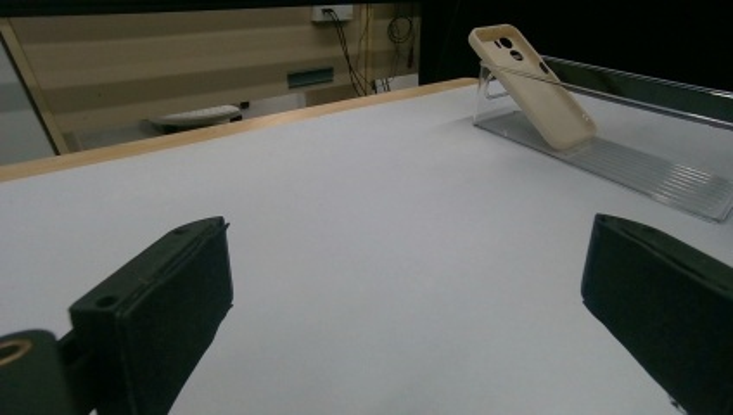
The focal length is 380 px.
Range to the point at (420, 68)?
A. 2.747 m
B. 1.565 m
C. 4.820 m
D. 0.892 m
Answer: B.
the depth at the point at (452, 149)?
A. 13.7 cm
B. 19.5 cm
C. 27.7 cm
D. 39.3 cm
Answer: D.
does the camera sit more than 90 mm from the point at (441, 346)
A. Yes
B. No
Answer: A.
